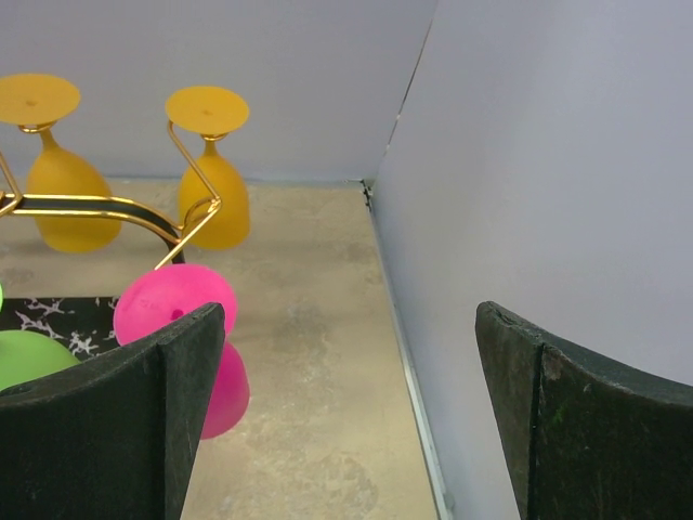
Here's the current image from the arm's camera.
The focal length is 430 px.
### The spot at pixel (380,260) and the spot at pixel (613,72): which of them is farther from the lens?
the spot at pixel (380,260)

### The spot at pixel (54,88) and the spot at pixel (309,245): which of them is farther from the lens?
the spot at pixel (309,245)

### The spot at pixel (135,196) and the spot at pixel (487,294): which of them is farther from the lens?
the spot at pixel (135,196)

### Say the depth of the spot at pixel (101,340).
about 0.526 m

### Calculate the distance from the spot at pixel (135,196) to the spot at pixel (487,294).
about 0.565 m

### The spot at pixel (309,245) is how far from the spot at pixel (54,88)?
about 0.400 m

### Q: distance between the spot at pixel (101,340) and the spot at pixel (613,72)?
about 0.606 m

